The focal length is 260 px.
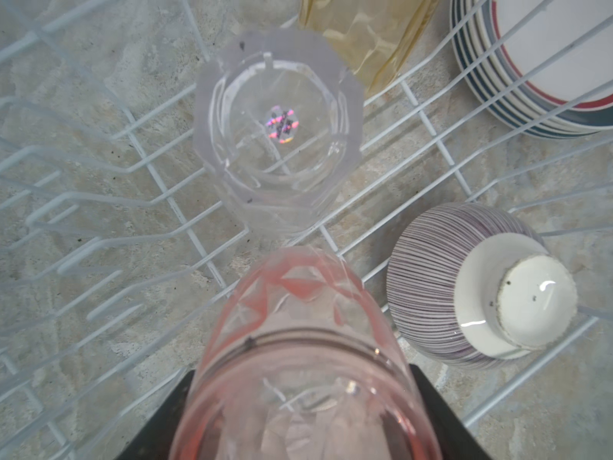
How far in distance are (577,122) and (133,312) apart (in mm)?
354

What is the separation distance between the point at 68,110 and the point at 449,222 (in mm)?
291

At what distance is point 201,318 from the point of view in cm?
20.0

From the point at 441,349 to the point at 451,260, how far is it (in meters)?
0.05

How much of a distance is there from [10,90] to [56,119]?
0.132ft

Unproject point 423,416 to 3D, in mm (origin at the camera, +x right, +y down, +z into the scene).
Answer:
(32, 47, 70)

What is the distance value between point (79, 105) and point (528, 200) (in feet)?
1.25

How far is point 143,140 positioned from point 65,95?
67mm

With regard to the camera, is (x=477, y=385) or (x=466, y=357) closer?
(x=466, y=357)

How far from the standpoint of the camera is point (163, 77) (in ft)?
0.67

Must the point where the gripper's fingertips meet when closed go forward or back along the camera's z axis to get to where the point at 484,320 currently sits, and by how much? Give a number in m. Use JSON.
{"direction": "forward", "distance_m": 0.056}

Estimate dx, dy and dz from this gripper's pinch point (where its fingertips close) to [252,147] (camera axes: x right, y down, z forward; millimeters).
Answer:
(-16, -83, 7)

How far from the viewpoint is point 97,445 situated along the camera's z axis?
0.615 ft

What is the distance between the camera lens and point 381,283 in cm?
21.8

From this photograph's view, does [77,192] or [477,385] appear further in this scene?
[477,385]

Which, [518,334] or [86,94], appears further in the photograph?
[86,94]

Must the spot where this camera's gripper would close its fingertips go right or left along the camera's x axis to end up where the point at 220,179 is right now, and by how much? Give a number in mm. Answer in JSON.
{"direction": "left", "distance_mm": 28}

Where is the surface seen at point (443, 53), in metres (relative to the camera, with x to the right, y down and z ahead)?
(0.117, -0.141, 0.231)

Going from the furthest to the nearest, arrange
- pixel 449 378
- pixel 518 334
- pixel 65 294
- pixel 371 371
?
pixel 449 378
pixel 65 294
pixel 518 334
pixel 371 371

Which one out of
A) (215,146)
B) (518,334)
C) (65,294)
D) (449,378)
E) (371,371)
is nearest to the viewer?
(371,371)

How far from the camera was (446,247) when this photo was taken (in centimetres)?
16.2

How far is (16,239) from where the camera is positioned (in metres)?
0.19

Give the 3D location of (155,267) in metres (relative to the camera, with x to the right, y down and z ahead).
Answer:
(-0.120, 0.028, 0.197)

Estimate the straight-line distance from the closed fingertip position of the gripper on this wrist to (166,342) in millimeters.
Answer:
151

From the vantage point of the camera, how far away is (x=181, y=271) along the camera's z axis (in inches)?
7.82

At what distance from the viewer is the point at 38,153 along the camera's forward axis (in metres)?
0.19

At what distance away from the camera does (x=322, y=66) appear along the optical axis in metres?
0.10
